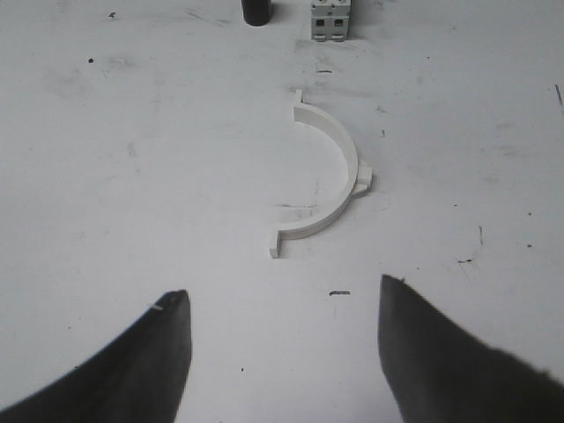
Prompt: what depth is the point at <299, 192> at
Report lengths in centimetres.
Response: 36.3 cm, roughly.

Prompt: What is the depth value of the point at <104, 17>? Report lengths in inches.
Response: I'd say 18.3 in.

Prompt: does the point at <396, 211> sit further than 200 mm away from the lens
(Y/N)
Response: Y

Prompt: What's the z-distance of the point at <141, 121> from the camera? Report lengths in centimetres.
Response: Roughly 40.3 cm from the viewpoint.

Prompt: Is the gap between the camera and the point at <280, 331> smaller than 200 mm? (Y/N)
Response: N

